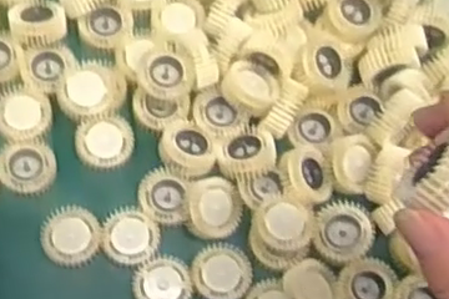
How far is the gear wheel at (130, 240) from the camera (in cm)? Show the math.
Endpoints: (102, 237), (160, 237)
Real size ≈ 3.1 cm
Size in pixels = 160 − 102 = 58 px
Focal length ≈ 760 px
Depth = focal length × real size / size in pixels = 760 × 3.1 / 58 = 40.6 cm
